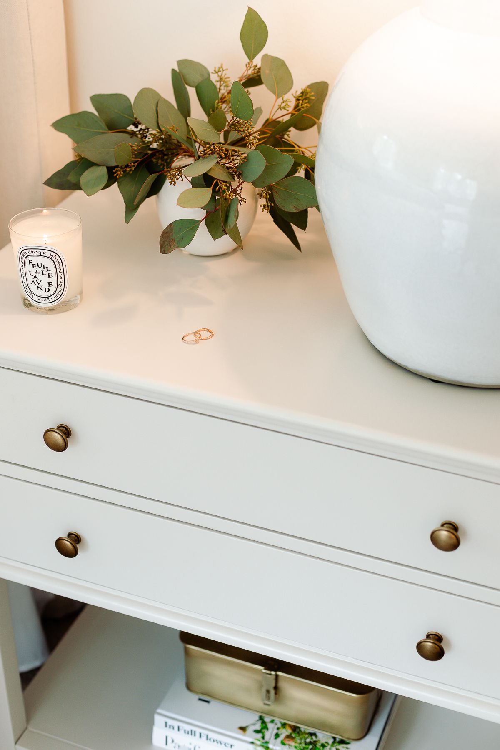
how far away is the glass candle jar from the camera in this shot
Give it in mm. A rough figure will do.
1052

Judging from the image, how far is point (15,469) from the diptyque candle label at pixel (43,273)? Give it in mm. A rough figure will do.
212

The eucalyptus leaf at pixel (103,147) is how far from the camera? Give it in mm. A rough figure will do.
1134

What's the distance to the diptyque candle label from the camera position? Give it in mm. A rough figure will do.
1063

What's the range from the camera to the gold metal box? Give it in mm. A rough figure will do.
1345

